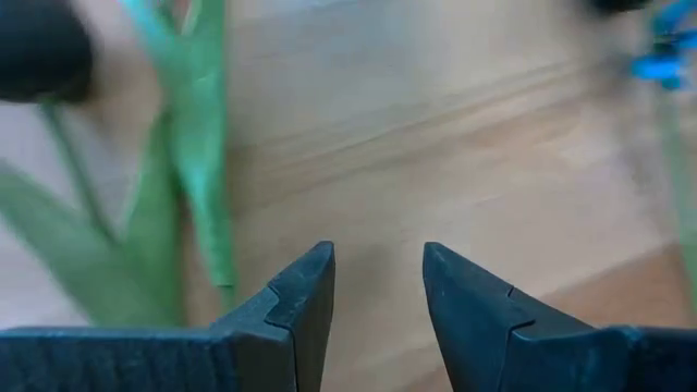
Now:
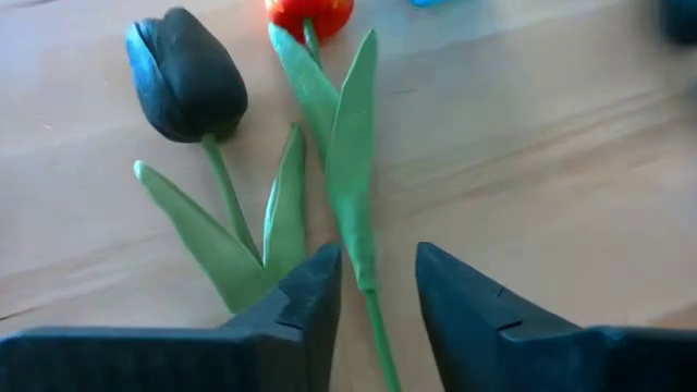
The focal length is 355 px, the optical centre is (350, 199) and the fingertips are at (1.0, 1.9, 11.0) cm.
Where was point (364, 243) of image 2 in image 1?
[219, 232]
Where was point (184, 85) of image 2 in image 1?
out of view
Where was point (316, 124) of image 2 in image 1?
[174, 85]
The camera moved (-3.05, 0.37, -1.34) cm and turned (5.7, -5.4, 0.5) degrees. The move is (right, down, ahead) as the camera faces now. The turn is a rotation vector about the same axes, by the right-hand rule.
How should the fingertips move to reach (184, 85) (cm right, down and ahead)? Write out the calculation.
Match in image 1: out of view, so can't triangulate
Estimated depth ≈ 11.4 cm
Right of the camera = (x − centre x) × depth ÷ focal length = (184 − 350) × 11.4 ÷ 355 = -5.3 cm
Down from the camera = (y − centre y) × depth ÷ focal length = (85 − 199) × 11.4 ÷ 355 = -3.7 cm
From the fingertips = (right, down, depth) − fingertips = (-5.3, -3.7, 11.4) − (1.0, 1.9, 11.0) = (-6.3, -5.6, 0.4) cm
Between the fingers? no
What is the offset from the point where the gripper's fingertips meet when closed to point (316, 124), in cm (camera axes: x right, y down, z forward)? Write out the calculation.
Match in image 1: (174, 85)
Lens distortion: small
Without the rotation = (174, 85) rotated by (-5.7, 5.4, -0.5) degrees = (217, 128)
Shift in x = 217 − 316 = -99 px
Pixels from centre = 217 − 350 = -133 px
Depth = (focal length × move right − pixels from centre × move ahead) ÷ shift = (355 × (-3.05) − (-133) × (-1.34)) ÷ (-99) = (-1082.75 − 178.22) ÷ (-99) = -1260.97 ÷ (-99) = 12.7 cm
Right of the camera = (x − centre x) × depth ÷ focal length = (316 − 350) × 12.7 ÷ 355 = -1.2 cm
Down from the camera = (y − centre y) × depth ÷ focal length = (124 − 199) × 12.7 ÷ 355 = -2.7 cm
From the fingertips = (right, down, depth) − fingertips = (-1.2, -2.7, 12.7) − (1.0, 1.9, 11.0) = (-2.2, -4.6, 1.7) cm
Between the fingers? no
